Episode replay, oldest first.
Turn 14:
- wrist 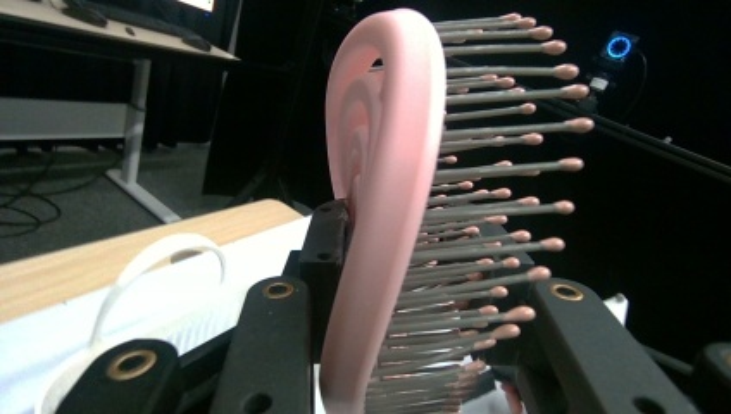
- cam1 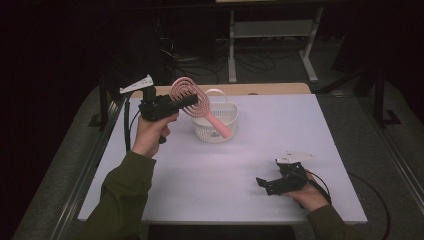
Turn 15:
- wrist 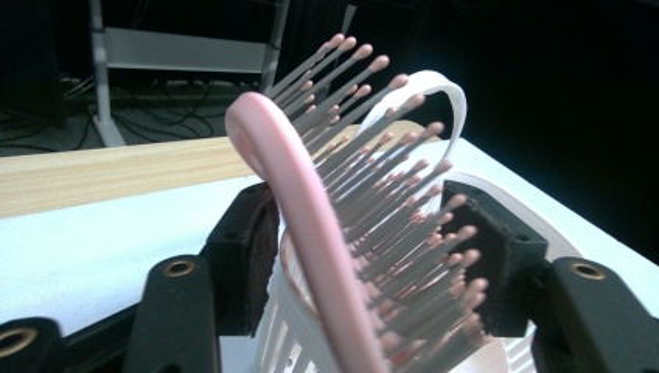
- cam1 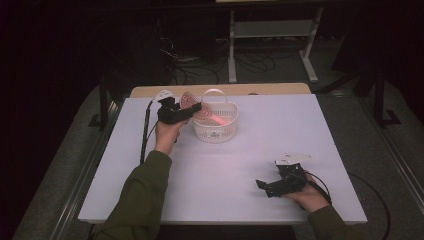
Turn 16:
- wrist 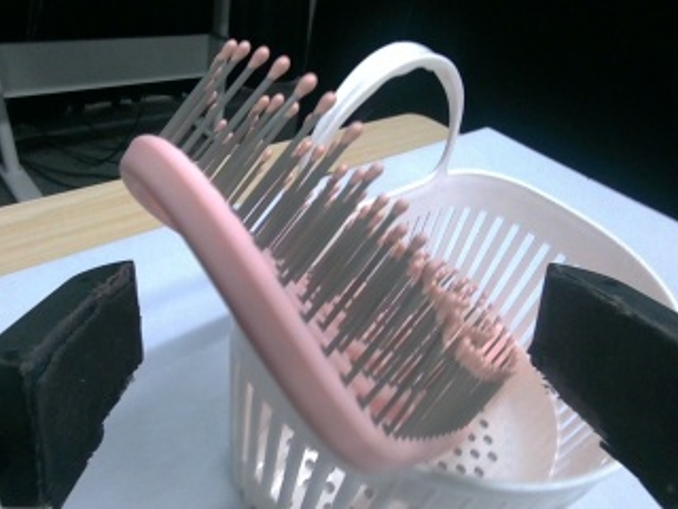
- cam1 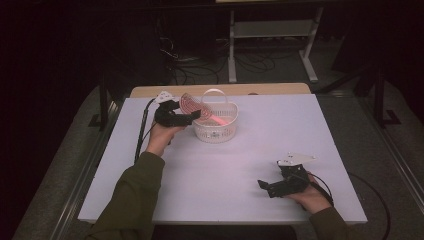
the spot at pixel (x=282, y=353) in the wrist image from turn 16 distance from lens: 7 centimetres
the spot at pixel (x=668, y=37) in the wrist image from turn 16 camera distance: 94 centimetres
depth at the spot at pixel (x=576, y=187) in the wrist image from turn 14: 118 centimetres
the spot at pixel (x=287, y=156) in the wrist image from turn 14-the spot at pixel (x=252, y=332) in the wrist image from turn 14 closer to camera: the spot at pixel (x=252, y=332) in the wrist image from turn 14
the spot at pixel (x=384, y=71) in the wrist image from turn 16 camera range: 14 centimetres
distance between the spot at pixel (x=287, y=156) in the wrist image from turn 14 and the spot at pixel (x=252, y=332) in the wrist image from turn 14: 162 centimetres
